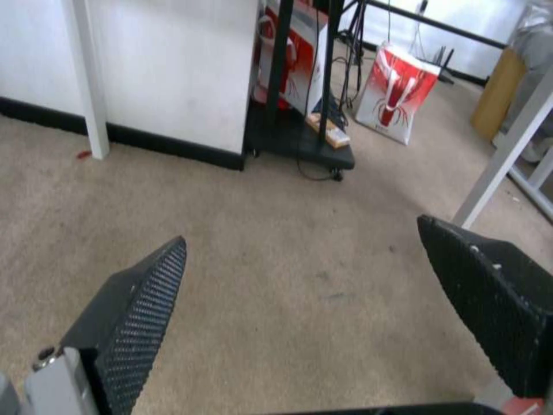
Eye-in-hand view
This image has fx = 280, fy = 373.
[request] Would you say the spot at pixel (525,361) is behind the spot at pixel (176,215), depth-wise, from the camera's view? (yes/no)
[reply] no
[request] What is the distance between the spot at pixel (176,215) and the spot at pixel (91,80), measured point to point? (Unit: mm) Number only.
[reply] 350
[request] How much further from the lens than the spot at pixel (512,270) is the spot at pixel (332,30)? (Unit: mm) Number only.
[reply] 809
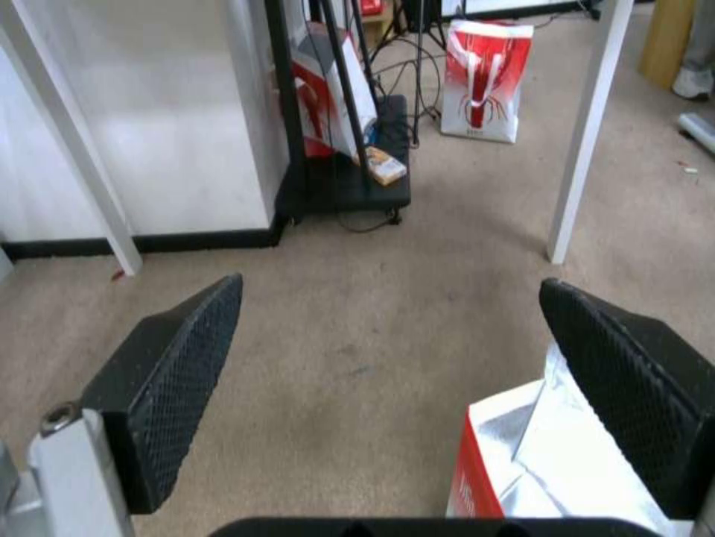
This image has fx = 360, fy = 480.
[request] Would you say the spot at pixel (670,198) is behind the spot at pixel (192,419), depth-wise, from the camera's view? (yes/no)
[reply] yes
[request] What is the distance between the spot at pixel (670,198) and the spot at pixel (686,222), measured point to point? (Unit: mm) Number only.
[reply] 100
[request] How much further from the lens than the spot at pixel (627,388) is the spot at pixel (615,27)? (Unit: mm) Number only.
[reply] 577
